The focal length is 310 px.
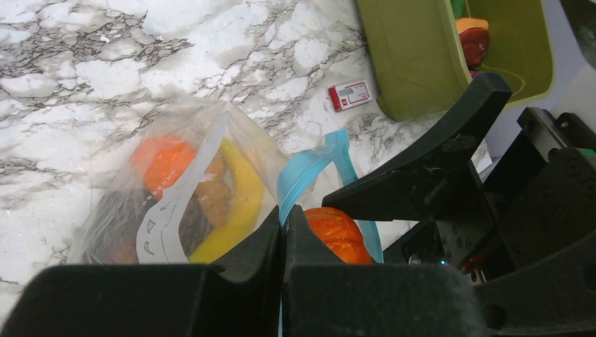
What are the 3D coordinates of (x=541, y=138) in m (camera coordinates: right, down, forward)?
(0.104, -0.015, 0.130)

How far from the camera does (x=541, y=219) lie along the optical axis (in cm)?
11.7

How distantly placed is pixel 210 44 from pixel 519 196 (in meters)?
0.358

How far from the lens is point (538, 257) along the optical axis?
0.115 metres

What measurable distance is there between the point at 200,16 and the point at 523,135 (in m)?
0.363

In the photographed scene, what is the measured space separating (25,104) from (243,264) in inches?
12.69

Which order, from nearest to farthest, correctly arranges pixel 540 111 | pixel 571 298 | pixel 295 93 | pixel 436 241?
pixel 571 298 < pixel 540 111 < pixel 295 93 < pixel 436 241

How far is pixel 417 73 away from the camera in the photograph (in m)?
0.418

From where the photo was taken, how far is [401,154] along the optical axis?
177mm

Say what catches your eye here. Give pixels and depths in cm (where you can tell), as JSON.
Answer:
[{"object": "small red-and-white card", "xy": [351, 95], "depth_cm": 46.1}, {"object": "yellow banana", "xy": [239, 203]}]

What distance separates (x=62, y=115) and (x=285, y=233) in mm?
298

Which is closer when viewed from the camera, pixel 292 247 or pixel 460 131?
pixel 292 247

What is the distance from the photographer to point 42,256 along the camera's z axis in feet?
0.897

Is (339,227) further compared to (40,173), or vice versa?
(40,173)

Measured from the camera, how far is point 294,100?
42.5 centimetres

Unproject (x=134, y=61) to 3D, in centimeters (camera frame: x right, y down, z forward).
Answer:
(-17.9, -12.0, 32.6)

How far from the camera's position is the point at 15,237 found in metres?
0.265

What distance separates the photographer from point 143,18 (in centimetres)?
33.4
